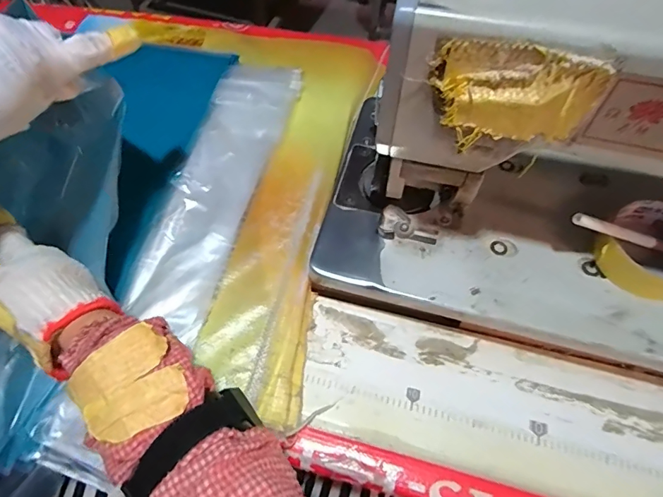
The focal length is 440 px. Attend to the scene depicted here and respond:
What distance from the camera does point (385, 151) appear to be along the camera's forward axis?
13.32 inches

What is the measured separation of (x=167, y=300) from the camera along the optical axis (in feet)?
1.274

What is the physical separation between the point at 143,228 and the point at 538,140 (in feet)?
1.134

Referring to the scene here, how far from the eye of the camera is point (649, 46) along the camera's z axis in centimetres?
23.6

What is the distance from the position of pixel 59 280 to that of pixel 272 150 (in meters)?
0.258

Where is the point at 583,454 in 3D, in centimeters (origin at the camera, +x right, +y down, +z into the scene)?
(19.8, 16.3, 36.5)

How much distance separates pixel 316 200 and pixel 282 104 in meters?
0.134

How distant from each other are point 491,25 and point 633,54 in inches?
2.80

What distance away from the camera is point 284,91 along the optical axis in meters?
0.512

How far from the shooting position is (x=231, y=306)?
0.392 m

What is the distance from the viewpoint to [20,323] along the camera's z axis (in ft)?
0.893

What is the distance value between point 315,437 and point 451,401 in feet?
0.392

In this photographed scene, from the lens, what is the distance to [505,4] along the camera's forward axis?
0.247 meters

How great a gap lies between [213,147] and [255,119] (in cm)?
5.9

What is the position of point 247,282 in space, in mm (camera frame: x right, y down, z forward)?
(-78, 31, 402)

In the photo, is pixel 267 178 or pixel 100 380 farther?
pixel 267 178

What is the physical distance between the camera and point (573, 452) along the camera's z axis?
36.5 centimetres

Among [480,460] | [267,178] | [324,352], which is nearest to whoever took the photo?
[480,460]

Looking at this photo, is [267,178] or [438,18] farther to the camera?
[267,178]

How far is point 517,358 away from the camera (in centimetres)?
40.5

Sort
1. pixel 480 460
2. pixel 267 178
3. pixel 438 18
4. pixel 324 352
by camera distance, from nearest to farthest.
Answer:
1. pixel 438 18
2. pixel 480 460
3. pixel 324 352
4. pixel 267 178

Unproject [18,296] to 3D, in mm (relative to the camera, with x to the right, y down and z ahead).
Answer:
(-206, 32, 274)

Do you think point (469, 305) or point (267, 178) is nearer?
point (469, 305)
